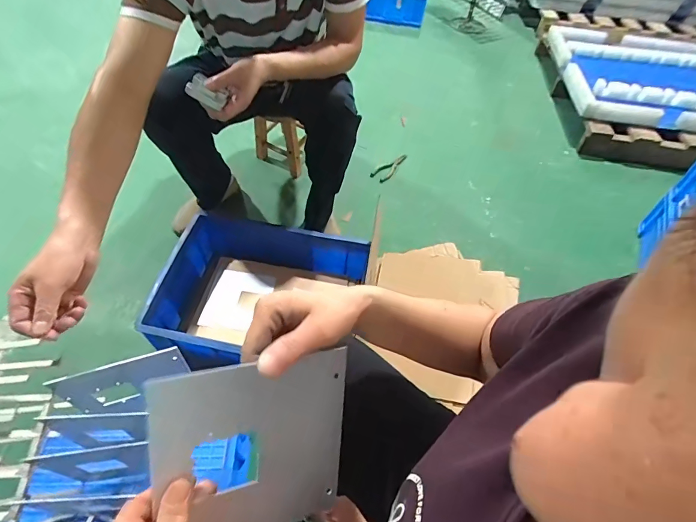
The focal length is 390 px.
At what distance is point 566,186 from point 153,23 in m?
1.561

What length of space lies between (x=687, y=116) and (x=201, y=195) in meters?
1.834

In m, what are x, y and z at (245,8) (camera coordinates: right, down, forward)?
(-0.204, -0.504, 0.780)

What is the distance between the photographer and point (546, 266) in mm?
1463

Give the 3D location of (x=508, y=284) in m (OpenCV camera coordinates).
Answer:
(0.446, 0.064, 1.090)

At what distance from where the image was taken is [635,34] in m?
2.086

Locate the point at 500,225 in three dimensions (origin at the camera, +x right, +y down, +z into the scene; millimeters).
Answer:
(558, -131, 1438)

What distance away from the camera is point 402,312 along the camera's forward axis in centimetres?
40.1

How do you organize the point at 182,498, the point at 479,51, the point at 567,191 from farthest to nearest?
the point at 479,51, the point at 567,191, the point at 182,498

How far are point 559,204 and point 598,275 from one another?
304 millimetres

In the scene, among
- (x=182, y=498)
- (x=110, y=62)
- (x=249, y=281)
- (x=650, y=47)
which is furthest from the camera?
(x=650, y=47)

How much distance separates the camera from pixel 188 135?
1014mm

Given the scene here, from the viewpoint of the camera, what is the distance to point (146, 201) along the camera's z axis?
5.024ft

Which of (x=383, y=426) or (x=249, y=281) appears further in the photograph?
(x=249, y=281)

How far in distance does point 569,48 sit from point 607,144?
2.969ft

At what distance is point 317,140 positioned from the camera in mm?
1215

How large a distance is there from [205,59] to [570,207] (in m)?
1.378

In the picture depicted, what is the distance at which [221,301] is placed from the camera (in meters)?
1.022

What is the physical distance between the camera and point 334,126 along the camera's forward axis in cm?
116.9

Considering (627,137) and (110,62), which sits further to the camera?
(627,137)

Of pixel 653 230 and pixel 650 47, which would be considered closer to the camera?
pixel 653 230

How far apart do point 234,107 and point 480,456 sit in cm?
65.8

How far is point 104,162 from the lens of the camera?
1.873 feet
